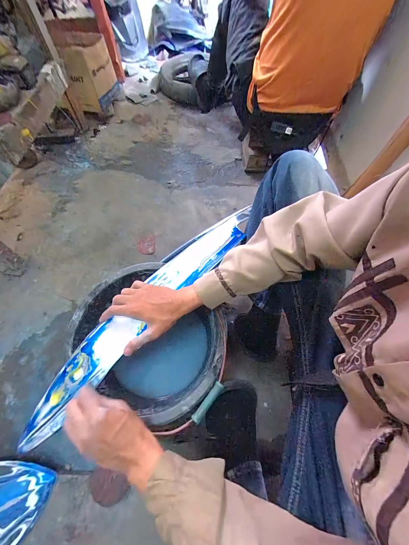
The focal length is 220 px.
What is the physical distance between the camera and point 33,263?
2.661 ft

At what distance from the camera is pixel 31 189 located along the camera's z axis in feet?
3.282

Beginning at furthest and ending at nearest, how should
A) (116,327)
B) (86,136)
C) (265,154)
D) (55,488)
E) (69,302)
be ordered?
(86,136) > (265,154) > (69,302) > (55,488) > (116,327)

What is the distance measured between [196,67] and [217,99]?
239mm

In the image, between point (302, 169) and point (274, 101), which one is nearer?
point (302, 169)

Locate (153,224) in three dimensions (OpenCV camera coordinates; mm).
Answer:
(-207, -195, 886)

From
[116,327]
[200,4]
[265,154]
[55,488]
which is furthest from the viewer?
[200,4]

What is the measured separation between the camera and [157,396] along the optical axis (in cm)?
51.2

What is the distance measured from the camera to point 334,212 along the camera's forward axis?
34.1 cm

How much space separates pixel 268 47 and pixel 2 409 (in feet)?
4.436

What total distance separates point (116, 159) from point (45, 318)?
80.6cm

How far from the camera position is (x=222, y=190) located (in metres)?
1.010

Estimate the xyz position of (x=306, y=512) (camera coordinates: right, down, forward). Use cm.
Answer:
(13.7, 32.3, 29.6)

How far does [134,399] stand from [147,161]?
3.380 feet

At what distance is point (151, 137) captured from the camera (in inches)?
45.33

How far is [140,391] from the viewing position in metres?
0.509

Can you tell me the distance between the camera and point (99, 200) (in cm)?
94.6

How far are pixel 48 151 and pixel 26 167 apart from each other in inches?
5.49

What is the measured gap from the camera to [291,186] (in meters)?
0.440

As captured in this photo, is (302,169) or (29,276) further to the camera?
(29,276)

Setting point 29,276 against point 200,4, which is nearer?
point 29,276

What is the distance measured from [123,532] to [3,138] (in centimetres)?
112.8

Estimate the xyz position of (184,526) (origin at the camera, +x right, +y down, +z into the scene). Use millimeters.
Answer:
(-23, 294, 255)
